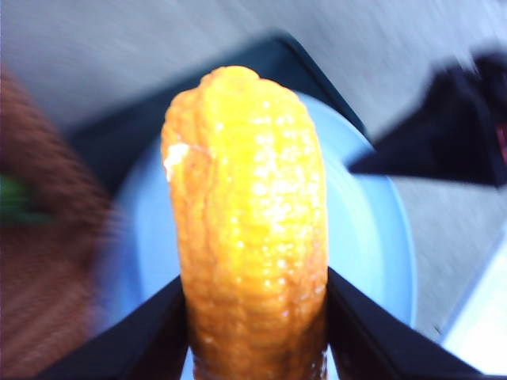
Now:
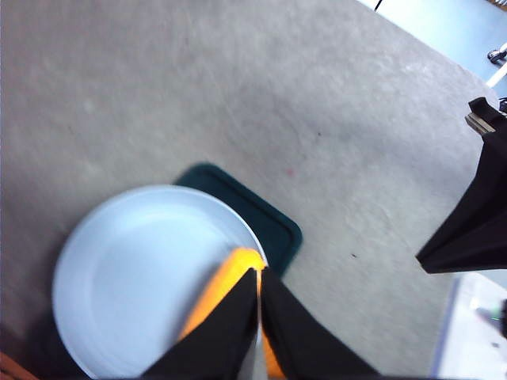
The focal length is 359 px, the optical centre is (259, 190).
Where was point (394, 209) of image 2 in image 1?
hidden
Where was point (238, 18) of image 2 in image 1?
out of view
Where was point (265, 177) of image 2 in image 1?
[341, 71]
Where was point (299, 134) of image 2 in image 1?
[386, 41]
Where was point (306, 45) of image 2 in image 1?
out of view
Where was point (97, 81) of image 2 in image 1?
out of view
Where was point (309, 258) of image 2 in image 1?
hidden
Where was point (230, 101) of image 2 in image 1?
out of view
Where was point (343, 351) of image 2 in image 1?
on the gripper
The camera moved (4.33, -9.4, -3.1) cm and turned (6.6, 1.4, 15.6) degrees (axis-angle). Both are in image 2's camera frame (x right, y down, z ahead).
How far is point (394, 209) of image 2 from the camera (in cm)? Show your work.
Same point in image 1: hidden, so can't triangulate
Depth by eye ≈ 50.6 cm
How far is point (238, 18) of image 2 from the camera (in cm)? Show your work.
Same point in image 1: out of view, so can't triangulate
Depth by eye ≈ 62.4 cm
